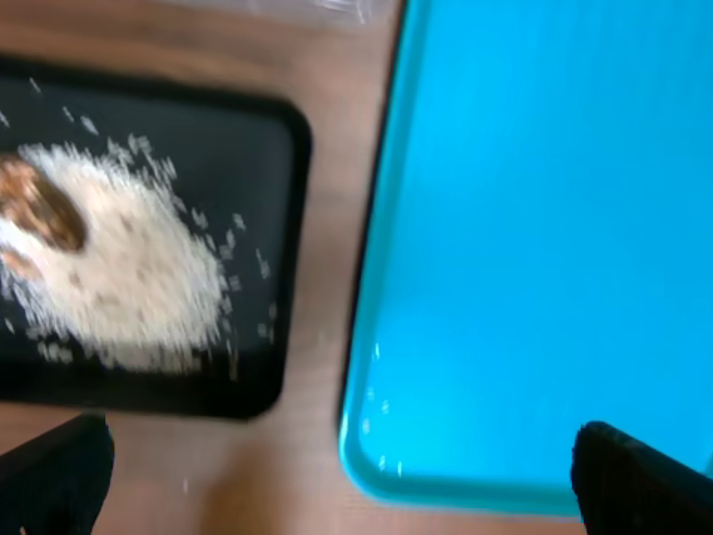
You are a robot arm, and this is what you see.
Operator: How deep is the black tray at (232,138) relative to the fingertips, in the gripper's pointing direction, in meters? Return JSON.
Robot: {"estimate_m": 0.21}
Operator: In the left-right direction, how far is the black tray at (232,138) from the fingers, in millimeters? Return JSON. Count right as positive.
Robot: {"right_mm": -65}
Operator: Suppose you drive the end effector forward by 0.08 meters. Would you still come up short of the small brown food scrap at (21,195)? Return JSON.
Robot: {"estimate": true}
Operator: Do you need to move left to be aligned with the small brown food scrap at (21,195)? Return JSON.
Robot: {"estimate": true}
